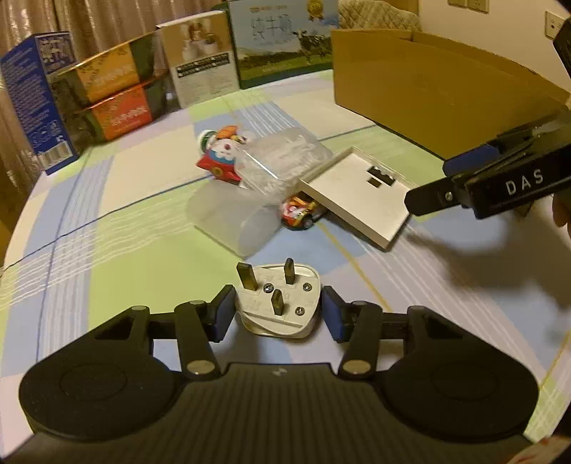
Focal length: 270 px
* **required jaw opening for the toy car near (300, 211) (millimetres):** 31
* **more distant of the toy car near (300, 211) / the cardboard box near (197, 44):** cardboard box
